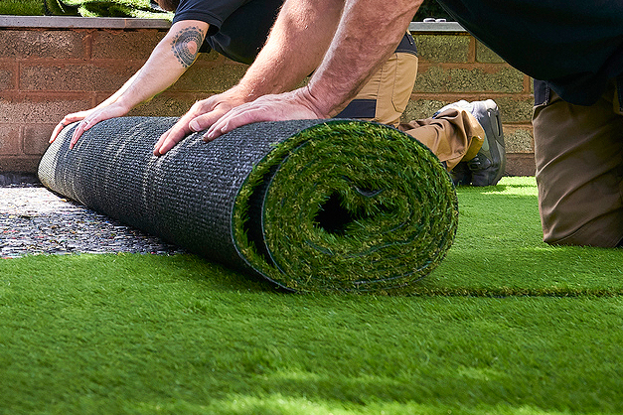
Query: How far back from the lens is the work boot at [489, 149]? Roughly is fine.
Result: Somewhere near 86 inches.
